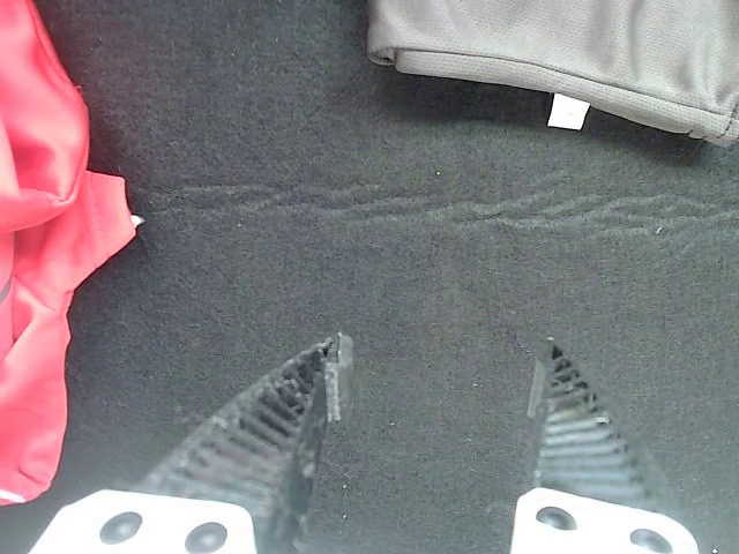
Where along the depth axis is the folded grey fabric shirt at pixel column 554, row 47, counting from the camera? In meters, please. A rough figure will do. about 0.18 m
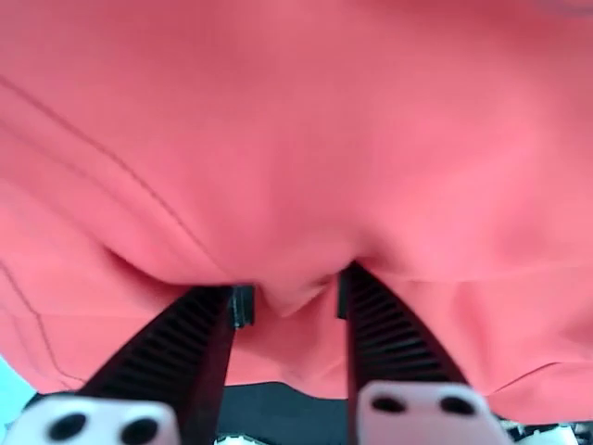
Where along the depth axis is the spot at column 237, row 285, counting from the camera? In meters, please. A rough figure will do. about 0.12 m
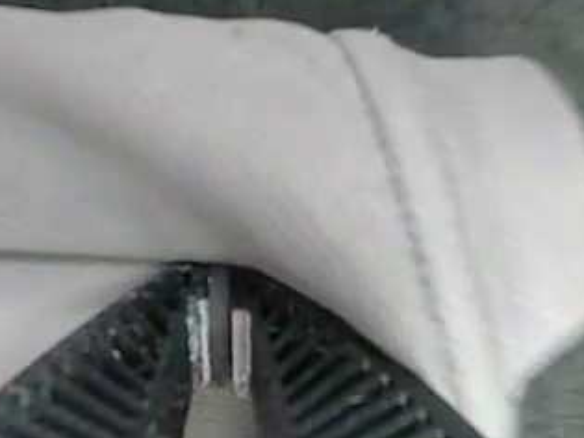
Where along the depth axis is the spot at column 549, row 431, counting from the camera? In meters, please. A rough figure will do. about 0.15 m
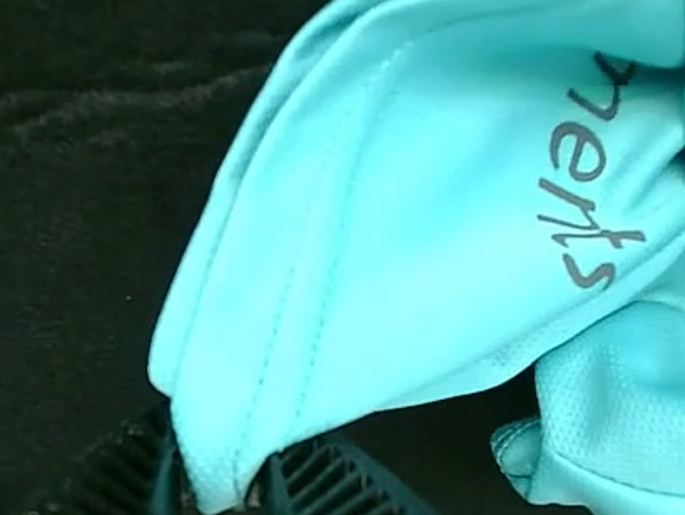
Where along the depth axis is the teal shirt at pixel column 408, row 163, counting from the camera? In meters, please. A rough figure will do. about 0.14 m
